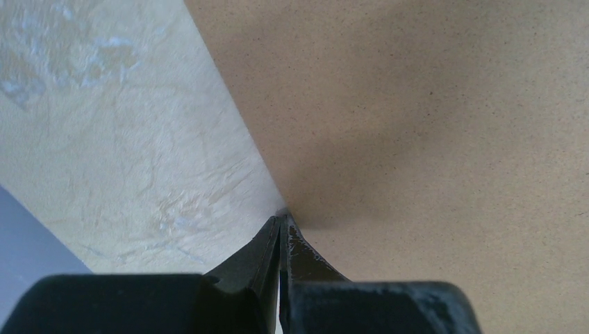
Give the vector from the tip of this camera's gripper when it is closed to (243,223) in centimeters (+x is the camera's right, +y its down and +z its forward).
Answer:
(-2.1, 0.3, 0.7)

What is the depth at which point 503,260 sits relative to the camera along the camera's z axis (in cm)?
14.3

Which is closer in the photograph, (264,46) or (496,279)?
(264,46)

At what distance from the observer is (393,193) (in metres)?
0.13

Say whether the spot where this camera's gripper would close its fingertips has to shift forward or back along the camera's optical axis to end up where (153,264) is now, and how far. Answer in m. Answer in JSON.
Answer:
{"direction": "forward", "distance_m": 0.033}

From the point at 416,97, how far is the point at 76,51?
13.6 centimetres

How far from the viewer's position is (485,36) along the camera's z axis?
0.10 metres

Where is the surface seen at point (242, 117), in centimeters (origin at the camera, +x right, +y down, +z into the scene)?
(-2.4, -2.2, 12.5)

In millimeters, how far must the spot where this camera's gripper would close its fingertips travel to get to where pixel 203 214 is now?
43

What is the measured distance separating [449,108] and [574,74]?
40 mm

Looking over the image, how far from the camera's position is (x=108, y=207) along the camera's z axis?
0.16 metres

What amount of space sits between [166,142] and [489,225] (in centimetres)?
15.2

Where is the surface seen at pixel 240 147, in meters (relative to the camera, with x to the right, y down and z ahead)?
(-0.026, -0.010, 0.133)

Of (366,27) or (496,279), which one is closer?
(366,27)

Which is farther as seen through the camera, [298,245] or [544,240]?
[544,240]

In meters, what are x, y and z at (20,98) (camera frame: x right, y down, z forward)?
(-0.127, -0.033, 0.135)

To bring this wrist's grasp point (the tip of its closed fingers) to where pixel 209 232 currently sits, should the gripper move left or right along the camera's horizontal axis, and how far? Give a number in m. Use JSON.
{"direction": "left", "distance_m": 0.041}

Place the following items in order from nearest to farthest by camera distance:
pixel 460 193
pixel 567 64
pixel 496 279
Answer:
pixel 567 64, pixel 460 193, pixel 496 279

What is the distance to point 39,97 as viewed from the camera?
133mm

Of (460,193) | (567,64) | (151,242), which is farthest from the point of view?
(151,242)

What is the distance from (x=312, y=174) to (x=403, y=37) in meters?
0.06

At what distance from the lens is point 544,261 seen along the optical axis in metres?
0.14

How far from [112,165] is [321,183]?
4.10 inches

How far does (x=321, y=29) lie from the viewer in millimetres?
103

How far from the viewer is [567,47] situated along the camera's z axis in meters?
0.10

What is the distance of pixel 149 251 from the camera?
6.93 inches

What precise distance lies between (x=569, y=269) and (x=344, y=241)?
0.355ft
